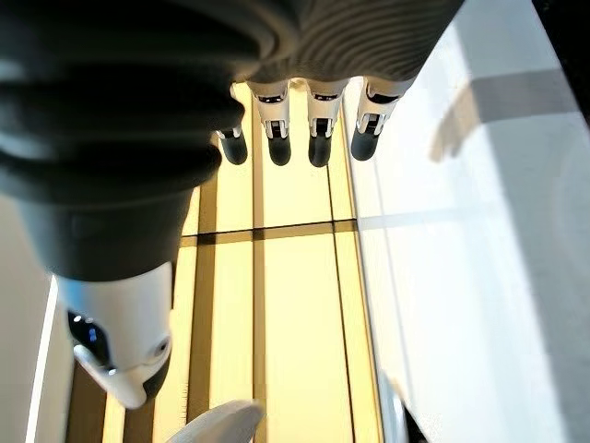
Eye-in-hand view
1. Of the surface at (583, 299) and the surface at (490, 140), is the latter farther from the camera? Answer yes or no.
yes
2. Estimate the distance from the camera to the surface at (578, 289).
3.3 inches
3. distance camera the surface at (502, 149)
4.4 inches
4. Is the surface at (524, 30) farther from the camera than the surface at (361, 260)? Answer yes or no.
no
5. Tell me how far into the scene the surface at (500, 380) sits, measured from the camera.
4.8 inches
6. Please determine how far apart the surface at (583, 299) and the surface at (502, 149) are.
2.3 inches
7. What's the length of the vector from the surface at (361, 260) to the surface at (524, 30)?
18.8 inches
